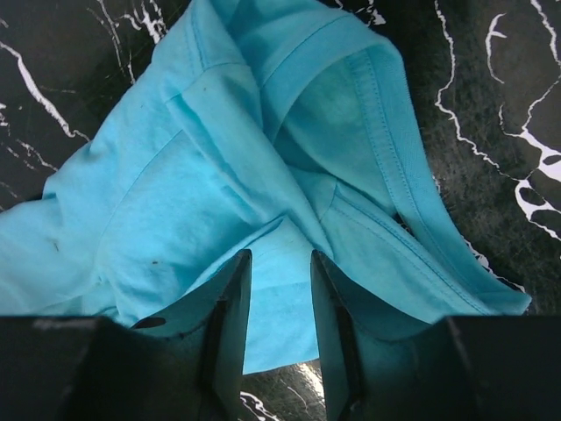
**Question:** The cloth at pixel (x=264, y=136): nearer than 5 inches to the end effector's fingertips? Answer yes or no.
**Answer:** Yes

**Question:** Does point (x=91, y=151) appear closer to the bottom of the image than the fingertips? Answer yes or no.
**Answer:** No

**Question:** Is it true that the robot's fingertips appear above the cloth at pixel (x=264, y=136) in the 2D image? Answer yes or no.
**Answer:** No

